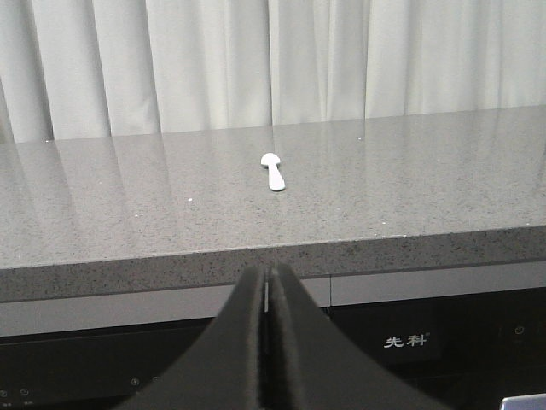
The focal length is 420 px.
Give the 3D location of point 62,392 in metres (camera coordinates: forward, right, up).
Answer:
(0.500, -0.232, -0.237)

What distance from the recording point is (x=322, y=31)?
0.994 metres

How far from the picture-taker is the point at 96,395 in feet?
1.656

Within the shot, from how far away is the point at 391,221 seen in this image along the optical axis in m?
0.477

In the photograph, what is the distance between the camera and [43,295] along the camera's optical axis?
1.481 feet

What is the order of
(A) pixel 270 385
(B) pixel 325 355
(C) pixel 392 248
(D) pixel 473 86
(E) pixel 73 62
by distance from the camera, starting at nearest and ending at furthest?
(B) pixel 325 355 < (A) pixel 270 385 < (C) pixel 392 248 < (E) pixel 73 62 < (D) pixel 473 86

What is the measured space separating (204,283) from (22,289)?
187 mm

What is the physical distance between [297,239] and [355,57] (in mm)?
698

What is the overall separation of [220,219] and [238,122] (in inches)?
22.48

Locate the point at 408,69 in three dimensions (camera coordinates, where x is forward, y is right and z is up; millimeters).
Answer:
(1038, 351, 286)

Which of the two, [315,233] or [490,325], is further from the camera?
[490,325]

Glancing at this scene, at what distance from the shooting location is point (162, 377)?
0.223 feet

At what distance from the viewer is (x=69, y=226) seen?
52.6 centimetres

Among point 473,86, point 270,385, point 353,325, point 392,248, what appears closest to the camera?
point 270,385

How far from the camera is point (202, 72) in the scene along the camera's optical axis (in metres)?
1.019

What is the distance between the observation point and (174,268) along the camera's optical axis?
0.446m

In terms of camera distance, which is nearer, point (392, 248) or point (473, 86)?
point (392, 248)

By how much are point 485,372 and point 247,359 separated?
56.6 centimetres

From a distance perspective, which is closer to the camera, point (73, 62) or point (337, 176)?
point (337, 176)

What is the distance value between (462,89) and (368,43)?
0.265 meters

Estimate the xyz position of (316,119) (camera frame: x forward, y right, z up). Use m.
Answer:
(1.062, 0.135, 0.171)

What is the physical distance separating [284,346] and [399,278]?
41.8 centimetres

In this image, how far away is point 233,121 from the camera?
3.440 ft
